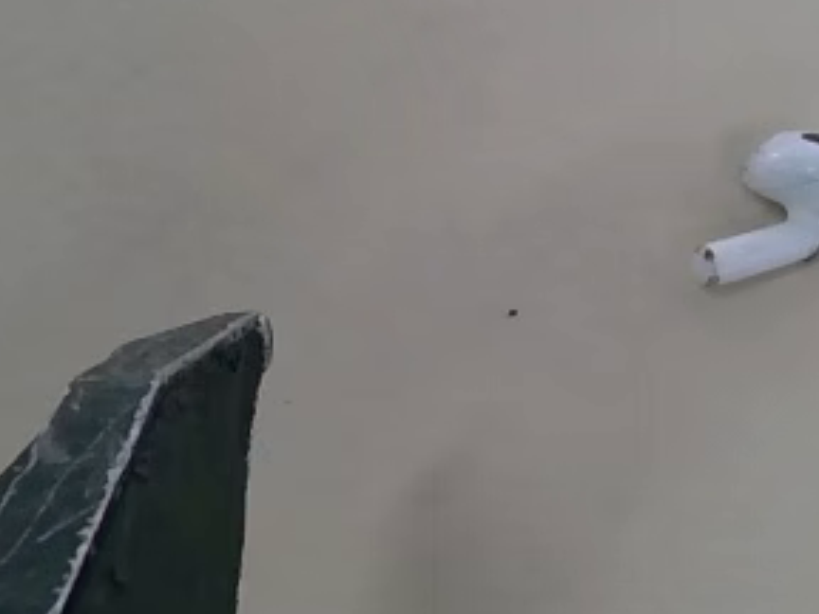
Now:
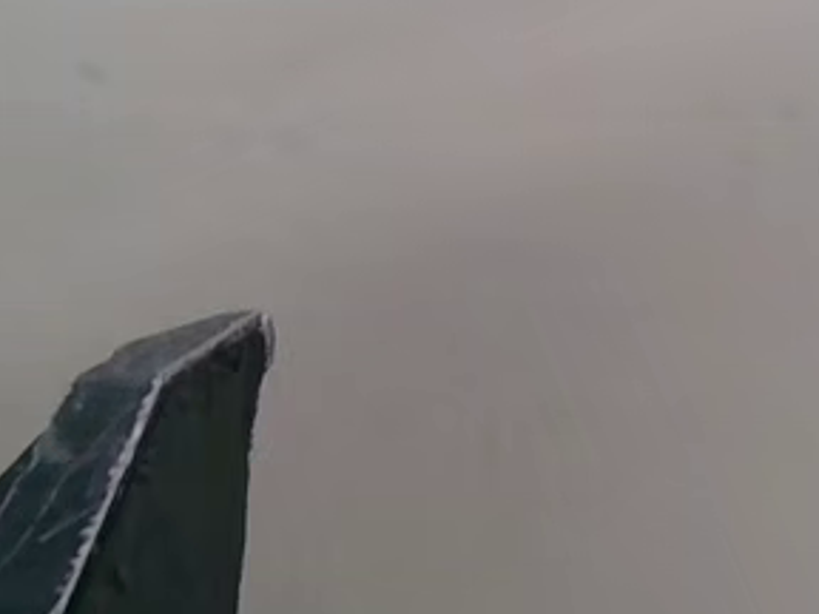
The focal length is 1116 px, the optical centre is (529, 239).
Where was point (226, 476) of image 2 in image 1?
on the gripper
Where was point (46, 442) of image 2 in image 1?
on the gripper
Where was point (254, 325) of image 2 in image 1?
on the gripper
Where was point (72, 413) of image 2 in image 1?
on the gripper
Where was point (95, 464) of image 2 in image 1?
on the gripper
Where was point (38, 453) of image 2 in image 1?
on the gripper
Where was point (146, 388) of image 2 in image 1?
on the gripper
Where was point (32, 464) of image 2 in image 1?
on the gripper
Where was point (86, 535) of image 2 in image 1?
on the gripper
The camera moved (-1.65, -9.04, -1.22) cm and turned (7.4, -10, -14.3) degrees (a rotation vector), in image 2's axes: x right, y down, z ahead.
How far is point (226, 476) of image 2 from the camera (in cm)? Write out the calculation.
In image 1: it moves with the camera, so can't triangulate
Estimated depth ≈ 8.6 cm
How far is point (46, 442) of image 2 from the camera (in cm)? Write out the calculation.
In image 1: it moves with the camera, so can't triangulate
Estimated depth ≈ 7.0 cm
